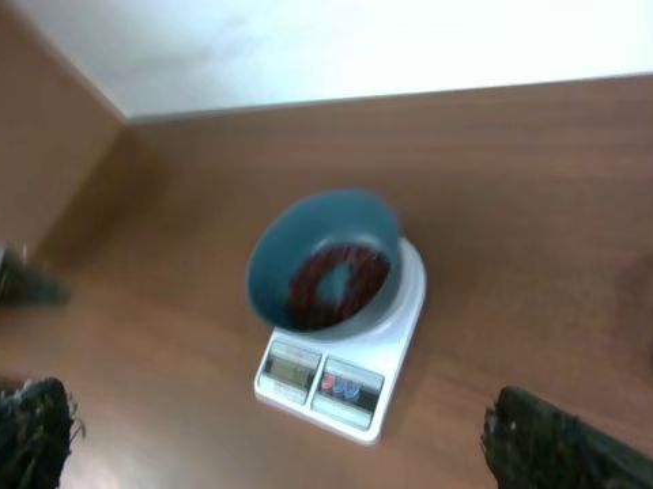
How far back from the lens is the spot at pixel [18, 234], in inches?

It's 35.6 in away.

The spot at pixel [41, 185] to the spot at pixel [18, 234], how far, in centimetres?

Looks like 12.0 cm.

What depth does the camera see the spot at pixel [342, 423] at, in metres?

I'd estimate 0.431 m.

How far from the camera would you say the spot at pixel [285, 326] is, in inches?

It's 17.4 in away.

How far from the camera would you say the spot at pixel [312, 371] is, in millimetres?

About 469 mm.

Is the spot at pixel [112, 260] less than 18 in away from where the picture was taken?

No

